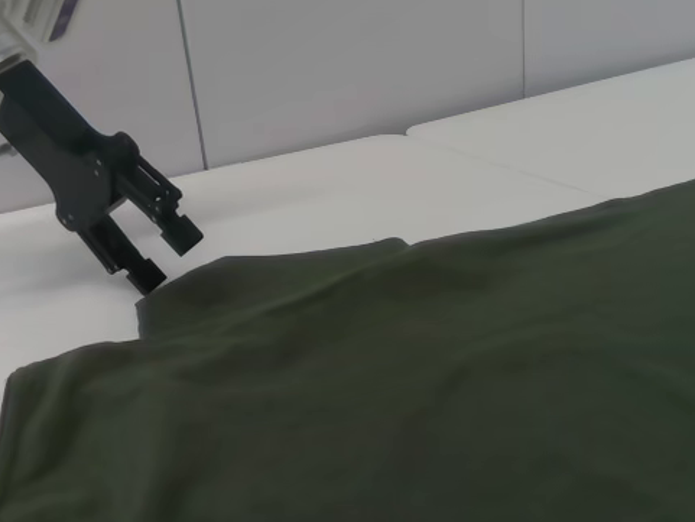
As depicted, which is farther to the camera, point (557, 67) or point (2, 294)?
point (557, 67)

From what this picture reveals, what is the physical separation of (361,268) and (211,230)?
0.593ft

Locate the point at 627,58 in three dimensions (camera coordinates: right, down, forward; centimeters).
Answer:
(33.5, -24.2, 105.0)

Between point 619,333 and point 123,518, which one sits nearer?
point 123,518

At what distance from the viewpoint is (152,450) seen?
1.232ft

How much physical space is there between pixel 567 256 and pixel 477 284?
68mm

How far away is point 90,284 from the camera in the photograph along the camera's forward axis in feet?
1.959

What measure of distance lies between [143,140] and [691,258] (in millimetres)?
501

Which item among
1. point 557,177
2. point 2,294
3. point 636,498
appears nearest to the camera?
point 636,498

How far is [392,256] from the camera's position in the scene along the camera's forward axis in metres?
0.553

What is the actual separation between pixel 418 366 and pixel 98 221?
24.4 centimetres

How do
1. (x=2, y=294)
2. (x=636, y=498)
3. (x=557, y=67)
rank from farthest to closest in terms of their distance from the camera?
(x=557, y=67) > (x=2, y=294) > (x=636, y=498)

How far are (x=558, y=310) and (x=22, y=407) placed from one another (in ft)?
0.908

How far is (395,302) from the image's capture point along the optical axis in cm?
49.4

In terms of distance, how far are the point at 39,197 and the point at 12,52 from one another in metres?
0.283

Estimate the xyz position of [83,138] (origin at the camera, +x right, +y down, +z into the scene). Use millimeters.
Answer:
(-161, -75, 532)

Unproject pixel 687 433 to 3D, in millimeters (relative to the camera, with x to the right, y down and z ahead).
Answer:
(137, 69, 358)

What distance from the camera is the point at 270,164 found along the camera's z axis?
2.750 feet

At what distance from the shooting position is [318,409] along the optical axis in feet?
1.307

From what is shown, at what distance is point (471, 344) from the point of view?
444 mm

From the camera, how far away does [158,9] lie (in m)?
0.784

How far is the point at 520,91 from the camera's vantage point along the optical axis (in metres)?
0.996

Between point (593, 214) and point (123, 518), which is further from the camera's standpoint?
point (593, 214)
